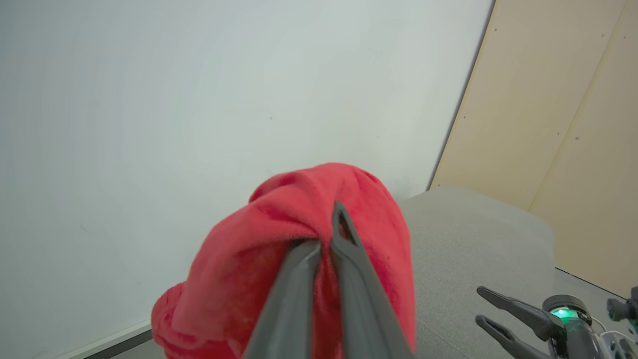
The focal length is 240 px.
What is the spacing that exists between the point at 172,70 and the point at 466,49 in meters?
1.583

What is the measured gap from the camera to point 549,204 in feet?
4.508

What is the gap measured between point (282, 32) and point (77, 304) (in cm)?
76.7

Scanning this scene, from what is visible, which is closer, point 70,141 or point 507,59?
point 70,141

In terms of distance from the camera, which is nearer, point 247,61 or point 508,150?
point 247,61

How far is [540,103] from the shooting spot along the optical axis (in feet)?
4.294

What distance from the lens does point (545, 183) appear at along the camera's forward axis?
4.481 feet

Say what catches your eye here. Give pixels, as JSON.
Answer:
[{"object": "fabric", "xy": [249, 259]}]

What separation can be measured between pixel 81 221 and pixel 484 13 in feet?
6.589

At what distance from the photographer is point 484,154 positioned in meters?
1.507

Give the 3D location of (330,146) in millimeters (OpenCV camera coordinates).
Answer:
(40, -155, 874)

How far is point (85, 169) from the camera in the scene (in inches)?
16.71

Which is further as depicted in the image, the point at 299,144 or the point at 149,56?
the point at 299,144

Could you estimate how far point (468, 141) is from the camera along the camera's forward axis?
5.057 ft

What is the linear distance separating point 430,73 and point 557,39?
740mm

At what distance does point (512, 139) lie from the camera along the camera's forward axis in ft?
4.653

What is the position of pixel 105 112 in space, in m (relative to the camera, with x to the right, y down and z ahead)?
(-0.381, -0.138, 0.417)

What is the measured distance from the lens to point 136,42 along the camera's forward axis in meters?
0.412
